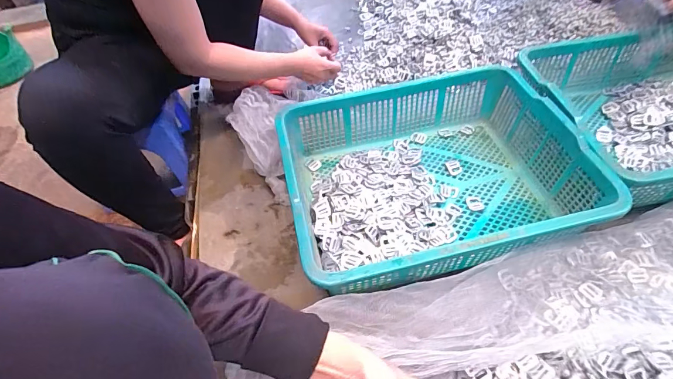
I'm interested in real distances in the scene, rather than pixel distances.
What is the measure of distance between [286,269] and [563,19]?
3.334ft

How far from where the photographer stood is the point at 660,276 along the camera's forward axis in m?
0.51

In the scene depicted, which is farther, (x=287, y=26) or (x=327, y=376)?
(x=287, y=26)

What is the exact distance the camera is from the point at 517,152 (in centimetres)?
75.2

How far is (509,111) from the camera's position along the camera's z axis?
0.76 meters

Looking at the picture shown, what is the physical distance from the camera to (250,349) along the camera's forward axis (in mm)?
356

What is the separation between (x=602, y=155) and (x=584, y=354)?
0.33 meters

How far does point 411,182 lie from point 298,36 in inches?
21.28

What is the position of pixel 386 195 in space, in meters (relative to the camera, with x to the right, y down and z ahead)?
(0.087, 0.010, 0.642)

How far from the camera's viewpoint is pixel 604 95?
85.3cm

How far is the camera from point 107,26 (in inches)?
25.59

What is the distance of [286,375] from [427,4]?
3.484ft

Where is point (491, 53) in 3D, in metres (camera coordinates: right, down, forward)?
(0.419, -0.369, 0.989)

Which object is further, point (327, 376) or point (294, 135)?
point (294, 135)

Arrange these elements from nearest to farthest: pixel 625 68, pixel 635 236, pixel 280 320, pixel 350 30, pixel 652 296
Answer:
pixel 280 320 → pixel 652 296 → pixel 635 236 → pixel 625 68 → pixel 350 30

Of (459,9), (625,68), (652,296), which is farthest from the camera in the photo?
(459,9)

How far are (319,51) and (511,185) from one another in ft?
1.64

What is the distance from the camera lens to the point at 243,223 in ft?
2.20

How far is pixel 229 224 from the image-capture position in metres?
0.67

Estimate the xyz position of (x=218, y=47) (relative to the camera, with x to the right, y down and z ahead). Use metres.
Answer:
(-0.215, -0.259, 0.669)

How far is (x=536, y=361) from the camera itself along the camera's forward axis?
0.46 meters

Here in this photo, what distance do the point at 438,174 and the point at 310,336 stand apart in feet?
1.50

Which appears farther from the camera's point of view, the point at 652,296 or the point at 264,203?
the point at 264,203
